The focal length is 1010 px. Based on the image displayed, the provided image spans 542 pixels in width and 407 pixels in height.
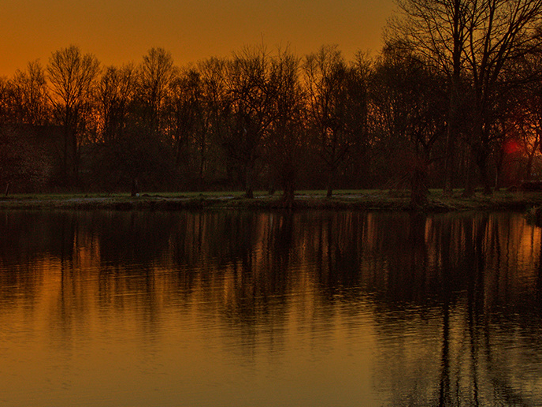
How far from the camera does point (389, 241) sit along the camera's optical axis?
34.7 m

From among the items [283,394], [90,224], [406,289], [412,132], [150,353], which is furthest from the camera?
[412,132]

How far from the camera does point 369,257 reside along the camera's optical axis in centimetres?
2856

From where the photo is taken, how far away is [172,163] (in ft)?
259

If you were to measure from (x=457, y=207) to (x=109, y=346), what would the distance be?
42.2 metres

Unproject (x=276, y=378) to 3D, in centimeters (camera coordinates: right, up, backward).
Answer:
(4, -210, -1251)

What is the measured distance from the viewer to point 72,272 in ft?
77.8

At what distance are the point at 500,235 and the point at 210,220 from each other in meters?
14.8

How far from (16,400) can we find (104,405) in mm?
993

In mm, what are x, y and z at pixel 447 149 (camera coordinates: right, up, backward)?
(9913, 3147, -59698)

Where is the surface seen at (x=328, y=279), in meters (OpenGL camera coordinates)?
(1.22, -1.67, -23.00)

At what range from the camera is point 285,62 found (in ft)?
258

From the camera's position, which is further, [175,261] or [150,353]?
[175,261]

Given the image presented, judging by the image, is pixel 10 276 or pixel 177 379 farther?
pixel 10 276

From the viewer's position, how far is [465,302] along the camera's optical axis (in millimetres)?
19622

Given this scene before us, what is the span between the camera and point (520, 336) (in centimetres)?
1591

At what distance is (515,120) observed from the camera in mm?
61225

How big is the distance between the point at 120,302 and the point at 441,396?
8.32 m

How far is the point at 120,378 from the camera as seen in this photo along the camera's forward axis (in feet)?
40.0

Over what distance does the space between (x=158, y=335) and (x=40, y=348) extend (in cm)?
204

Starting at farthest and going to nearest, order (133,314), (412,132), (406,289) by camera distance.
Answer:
(412,132)
(406,289)
(133,314)

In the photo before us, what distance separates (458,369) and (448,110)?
37.8m
